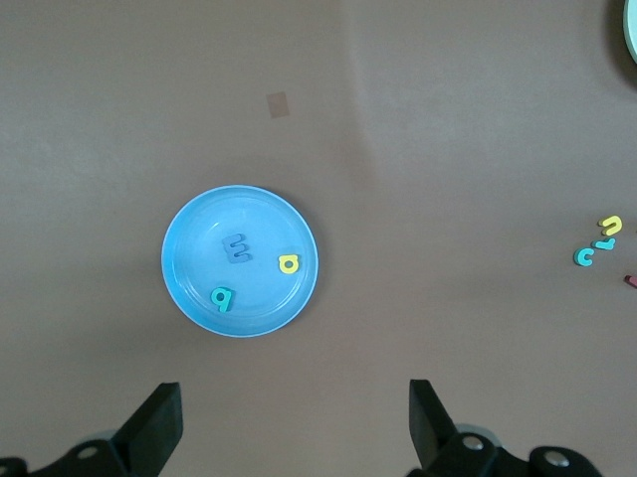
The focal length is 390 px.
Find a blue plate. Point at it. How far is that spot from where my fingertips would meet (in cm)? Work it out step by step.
Where the fingertips would meet: at (297, 388), depth ≈ 16.4 cm
Blue plate: at (240, 255), depth ≈ 50.7 cm
Forward = object depth - fingertip depth = 50.7 - 16.4 = 34.3 cm
Right of the fingertips ≈ -9.6 cm
Down from the fingertips ≈ -4.5 cm
Straight-line distance = √(forward² + right² + down²) = √(34.3² + (-9.6)² + (-4.5)²) = 35.9 cm
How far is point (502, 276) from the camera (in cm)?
52.9
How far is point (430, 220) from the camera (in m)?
0.51
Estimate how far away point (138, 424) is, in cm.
11.8
